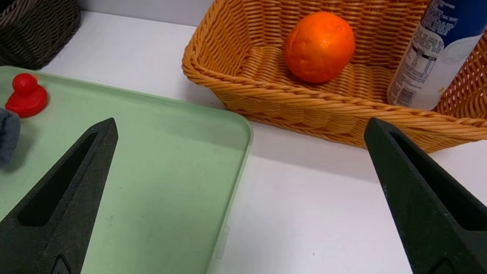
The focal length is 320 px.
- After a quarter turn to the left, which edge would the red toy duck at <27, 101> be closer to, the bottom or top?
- Bottom
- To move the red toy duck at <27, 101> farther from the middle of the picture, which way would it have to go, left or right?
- Left
